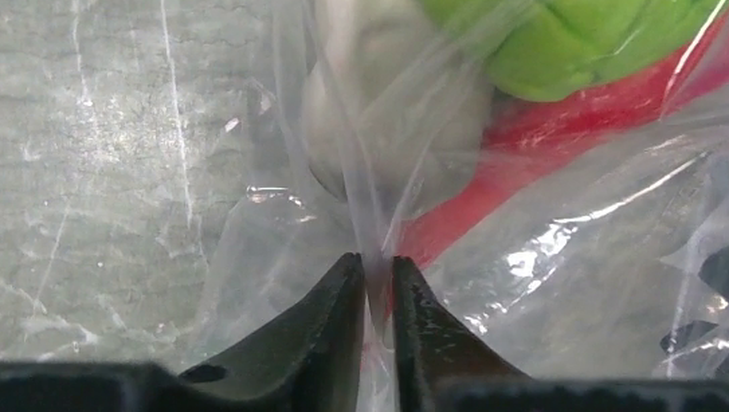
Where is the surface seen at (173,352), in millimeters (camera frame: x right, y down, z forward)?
(-68, 52, 213)

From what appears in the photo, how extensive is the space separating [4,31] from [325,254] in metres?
0.111

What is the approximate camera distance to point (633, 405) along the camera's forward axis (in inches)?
1.26

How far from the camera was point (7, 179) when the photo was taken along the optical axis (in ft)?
0.566

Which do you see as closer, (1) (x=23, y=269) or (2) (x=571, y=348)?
(1) (x=23, y=269)

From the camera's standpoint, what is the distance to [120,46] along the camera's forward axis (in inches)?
6.21

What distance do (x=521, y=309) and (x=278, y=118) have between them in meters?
0.122

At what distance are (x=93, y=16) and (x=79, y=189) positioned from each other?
5.2 cm

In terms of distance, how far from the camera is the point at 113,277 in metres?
0.194

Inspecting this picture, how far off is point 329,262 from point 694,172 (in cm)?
13.7

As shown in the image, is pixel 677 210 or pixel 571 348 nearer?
pixel 677 210

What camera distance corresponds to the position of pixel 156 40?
158 millimetres

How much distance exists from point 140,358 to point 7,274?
52 millimetres

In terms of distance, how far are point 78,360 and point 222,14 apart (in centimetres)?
13.3

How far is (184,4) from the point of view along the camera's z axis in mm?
154

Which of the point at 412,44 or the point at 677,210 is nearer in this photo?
the point at 412,44

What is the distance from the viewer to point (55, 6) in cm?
15.1

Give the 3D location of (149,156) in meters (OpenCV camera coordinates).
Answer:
(-0.063, -0.015, 0.174)

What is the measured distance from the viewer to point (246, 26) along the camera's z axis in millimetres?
159

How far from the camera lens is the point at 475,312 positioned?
0.224 meters

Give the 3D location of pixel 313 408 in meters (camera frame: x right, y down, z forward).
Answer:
(-0.006, 0.023, 0.067)

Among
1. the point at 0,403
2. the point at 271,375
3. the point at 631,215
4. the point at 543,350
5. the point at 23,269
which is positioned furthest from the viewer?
the point at 543,350

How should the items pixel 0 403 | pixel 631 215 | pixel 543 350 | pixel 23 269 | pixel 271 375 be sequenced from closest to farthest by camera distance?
1. pixel 0 403
2. pixel 271 375
3. pixel 23 269
4. pixel 631 215
5. pixel 543 350
